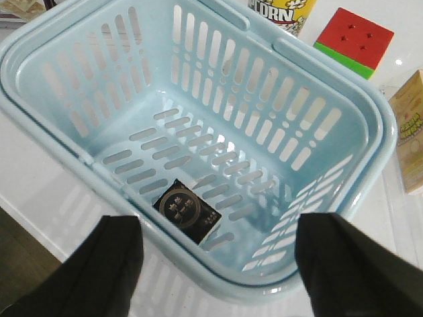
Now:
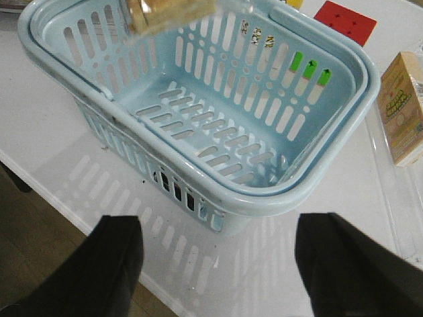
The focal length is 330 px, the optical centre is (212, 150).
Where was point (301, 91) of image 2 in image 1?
[307, 125]
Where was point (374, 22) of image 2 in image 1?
[392, 33]
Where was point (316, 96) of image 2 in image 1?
[323, 133]
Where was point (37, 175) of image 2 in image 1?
[25, 210]
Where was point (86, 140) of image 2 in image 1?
hidden
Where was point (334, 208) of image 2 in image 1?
hidden
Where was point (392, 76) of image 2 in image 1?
[408, 95]
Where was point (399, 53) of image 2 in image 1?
[418, 71]
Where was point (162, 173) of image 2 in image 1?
hidden
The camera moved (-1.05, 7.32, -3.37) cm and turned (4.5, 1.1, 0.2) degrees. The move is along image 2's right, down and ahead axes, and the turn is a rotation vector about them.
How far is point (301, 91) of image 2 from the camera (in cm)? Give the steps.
Match in image 1: (307, 125)
Lens distortion: small
Without the rotation = (307, 125) rotated by (-4.5, -1.1, -0.2) degrees = (300, 151)
Disparity in y = 151 - 91 = 60 px
Pixels from centre = 151 - 150 = 1 px
Depth = (focal length · move down - pixels from centre · move ahead) / disparity = (330 · 7.32 - 1 · (-3.37)) / 60 = (2415.6 - (-3.37)) / 60 = 2418.97 / 60 = 40.3 cm
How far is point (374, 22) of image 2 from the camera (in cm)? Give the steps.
Match in image 1: (392, 33)
Lens distortion: small
Without the rotation = (392, 33) rotated by (-4.5, -1.1, -0.2) degrees = (379, 62)
Disparity in y = 62 - 22 = 40 px
Pixels from centre = 62 - 150 = -88 px
Depth = (focal length · move down - pixels from centre · move ahead) / disparity = (330 · 7.32 - (-88) · (-3.37)) / 40 = (2415.6 - 296.56) / 40 = 2119.04 / 40 = 53.0 cm
